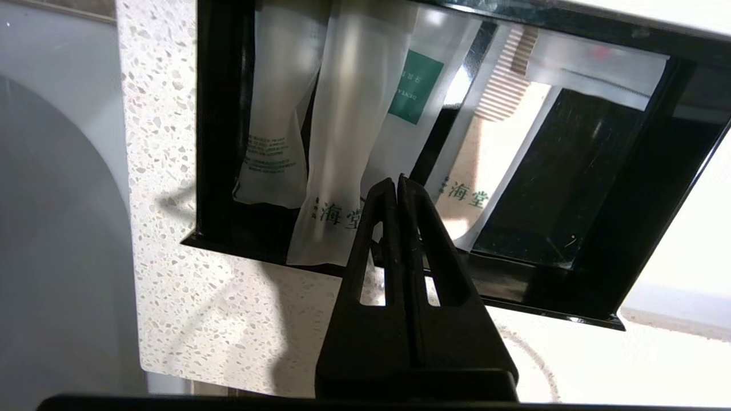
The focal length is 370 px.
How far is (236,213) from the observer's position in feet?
0.622

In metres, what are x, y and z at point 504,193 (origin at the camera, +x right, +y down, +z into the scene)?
(0.073, -0.008, 0.194)

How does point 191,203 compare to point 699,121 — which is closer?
point 699,121

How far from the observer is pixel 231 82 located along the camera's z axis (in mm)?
165

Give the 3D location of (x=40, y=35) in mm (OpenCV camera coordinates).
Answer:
(-369, -197, 423)

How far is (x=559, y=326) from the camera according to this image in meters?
0.246

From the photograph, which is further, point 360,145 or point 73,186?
point 73,186

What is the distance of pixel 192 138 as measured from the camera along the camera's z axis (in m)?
0.209

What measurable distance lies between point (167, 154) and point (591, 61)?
221mm

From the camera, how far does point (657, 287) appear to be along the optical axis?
236 mm

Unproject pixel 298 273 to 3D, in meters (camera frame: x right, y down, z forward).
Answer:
(-0.043, 0.042, 0.241)

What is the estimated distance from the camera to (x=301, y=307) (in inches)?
9.96

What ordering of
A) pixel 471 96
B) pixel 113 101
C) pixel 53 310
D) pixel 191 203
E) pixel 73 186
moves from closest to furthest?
pixel 471 96 → pixel 191 203 → pixel 113 101 → pixel 73 186 → pixel 53 310

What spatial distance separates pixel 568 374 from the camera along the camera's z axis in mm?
262

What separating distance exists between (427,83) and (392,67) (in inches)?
0.75

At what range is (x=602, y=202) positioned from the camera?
0.192m

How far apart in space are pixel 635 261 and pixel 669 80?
0.266 feet

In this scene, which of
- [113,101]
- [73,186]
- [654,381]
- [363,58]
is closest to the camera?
[363,58]

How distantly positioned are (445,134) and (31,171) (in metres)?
0.956

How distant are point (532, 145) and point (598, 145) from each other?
0.103 feet

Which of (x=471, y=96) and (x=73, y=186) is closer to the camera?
(x=471, y=96)

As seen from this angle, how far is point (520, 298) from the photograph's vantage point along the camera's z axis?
0.179 m

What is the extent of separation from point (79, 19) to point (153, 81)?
33.7 cm
